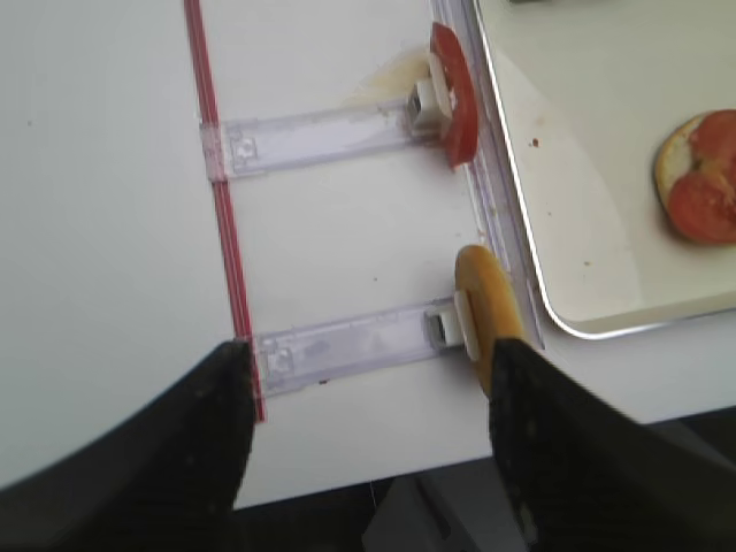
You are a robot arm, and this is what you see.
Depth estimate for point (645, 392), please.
Close to 35.7 centimeters.

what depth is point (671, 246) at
The depth is 37.0 centimeters.

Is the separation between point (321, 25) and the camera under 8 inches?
No

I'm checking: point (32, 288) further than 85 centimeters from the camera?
No

